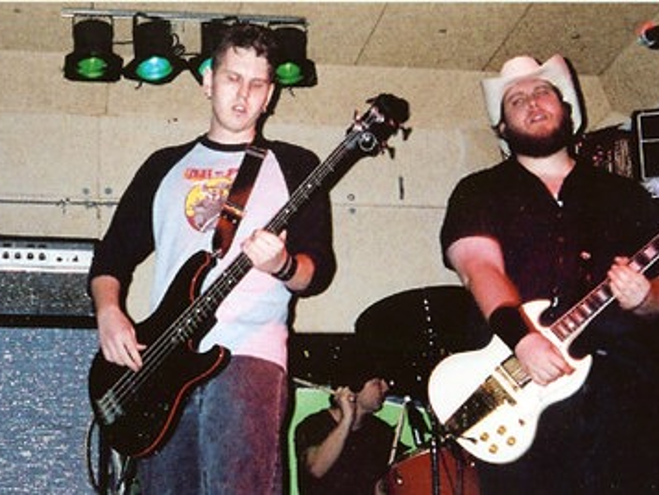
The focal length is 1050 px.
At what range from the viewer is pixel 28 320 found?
12.2 ft

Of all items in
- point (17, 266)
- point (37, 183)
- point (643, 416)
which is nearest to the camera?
point (643, 416)

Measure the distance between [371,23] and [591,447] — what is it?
3743 millimetres

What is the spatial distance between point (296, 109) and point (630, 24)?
6.62ft

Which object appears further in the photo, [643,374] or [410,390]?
[410,390]

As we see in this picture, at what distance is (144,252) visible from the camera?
3.20 m

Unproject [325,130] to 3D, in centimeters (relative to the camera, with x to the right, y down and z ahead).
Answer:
(-2, -73, 654)

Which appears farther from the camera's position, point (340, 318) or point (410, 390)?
point (340, 318)

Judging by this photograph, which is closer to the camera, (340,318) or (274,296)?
(274,296)

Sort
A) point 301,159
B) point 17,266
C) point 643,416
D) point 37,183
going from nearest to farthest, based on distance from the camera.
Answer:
point 643,416 → point 301,159 → point 17,266 → point 37,183

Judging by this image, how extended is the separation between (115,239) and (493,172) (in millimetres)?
1163

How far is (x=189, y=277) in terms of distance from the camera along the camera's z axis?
290 cm

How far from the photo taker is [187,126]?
636 centimetres

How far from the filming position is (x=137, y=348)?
288 cm

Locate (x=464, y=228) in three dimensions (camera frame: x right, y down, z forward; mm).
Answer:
(397, -57, 3103)

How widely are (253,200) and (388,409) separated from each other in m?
1.85

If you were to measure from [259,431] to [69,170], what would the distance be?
3908mm

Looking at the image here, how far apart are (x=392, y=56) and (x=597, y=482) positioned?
416cm

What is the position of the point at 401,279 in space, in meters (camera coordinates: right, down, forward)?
(0.44, 0.20, 6.37)

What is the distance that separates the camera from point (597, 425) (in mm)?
2672

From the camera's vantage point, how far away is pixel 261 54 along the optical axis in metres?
3.23

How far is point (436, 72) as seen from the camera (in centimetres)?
657

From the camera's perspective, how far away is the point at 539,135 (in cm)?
328
